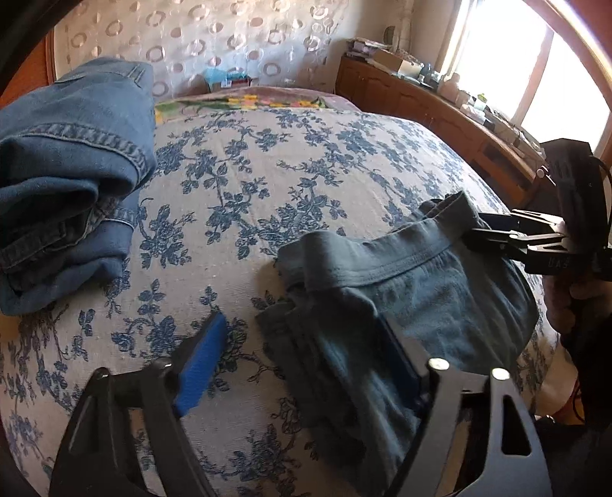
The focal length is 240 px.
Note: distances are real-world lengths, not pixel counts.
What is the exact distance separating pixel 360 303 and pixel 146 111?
6.49 inches

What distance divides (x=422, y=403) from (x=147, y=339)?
0.134 m

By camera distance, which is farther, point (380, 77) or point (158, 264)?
point (380, 77)

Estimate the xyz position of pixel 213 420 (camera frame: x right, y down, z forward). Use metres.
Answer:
(-0.043, 0.080, 0.091)

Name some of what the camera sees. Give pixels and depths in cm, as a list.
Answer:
- floral bedspread [268, 184]: 19.3 cm
- wooden sideboard [440, 111]: 106.5 cm

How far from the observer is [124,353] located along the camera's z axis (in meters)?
0.098

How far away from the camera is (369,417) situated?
0.276 ft

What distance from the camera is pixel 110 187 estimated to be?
0.247ft

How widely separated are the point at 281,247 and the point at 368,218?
0.276 feet

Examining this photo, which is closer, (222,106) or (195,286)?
(195,286)

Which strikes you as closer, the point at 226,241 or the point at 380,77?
the point at 226,241

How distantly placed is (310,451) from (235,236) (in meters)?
0.139

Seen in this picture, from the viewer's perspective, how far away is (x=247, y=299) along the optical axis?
13.2cm

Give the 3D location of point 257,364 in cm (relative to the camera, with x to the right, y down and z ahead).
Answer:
(-2.2, 5.5, 11.3)

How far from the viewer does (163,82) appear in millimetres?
1216

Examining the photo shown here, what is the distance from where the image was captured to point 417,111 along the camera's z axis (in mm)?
1219

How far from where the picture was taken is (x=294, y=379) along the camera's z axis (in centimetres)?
10.9

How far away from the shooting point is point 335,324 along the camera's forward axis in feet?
0.372
